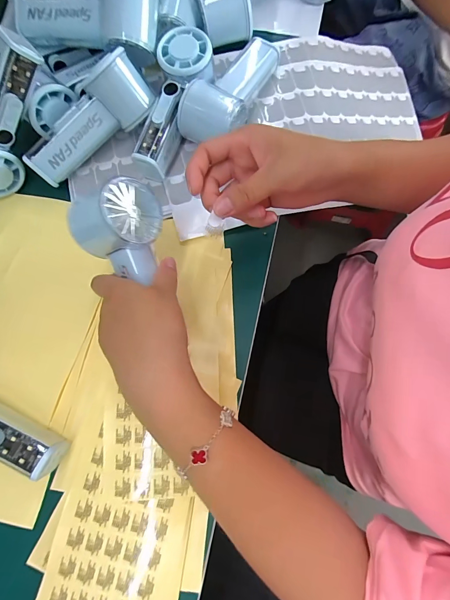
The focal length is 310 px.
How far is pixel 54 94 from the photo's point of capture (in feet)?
1.14

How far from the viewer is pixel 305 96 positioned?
38.1cm

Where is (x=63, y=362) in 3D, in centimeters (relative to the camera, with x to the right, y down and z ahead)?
(-17.5, 6.8, 35.4)

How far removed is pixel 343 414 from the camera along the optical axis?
0.39m

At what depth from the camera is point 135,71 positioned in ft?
1.11

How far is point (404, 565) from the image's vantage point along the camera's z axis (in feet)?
0.61

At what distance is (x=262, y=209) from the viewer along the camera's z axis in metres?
0.26

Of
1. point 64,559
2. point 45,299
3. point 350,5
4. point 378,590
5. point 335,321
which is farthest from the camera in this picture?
point 350,5

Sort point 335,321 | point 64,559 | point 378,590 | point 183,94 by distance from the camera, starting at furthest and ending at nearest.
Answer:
point 335,321, point 183,94, point 64,559, point 378,590

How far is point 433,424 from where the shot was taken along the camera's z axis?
0.576 feet

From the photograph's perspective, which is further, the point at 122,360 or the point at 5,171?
the point at 5,171

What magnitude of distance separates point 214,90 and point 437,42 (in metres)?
0.51

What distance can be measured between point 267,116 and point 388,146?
6.22 inches

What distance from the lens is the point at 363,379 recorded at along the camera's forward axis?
1.133 feet

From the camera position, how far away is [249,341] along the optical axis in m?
0.33

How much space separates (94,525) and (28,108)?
1.347ft

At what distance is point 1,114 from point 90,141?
0.08 meters

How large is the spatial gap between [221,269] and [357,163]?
16.2cm

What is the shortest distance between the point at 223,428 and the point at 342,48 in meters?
0.50

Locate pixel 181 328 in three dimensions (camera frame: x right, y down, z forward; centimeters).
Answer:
(-2.8, 1.9, 21.2)

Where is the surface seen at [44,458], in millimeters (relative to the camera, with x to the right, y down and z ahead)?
(-148, 131, 266)

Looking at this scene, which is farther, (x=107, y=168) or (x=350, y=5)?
(x=350, y=5)

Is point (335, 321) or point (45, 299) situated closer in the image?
point (45, 299)
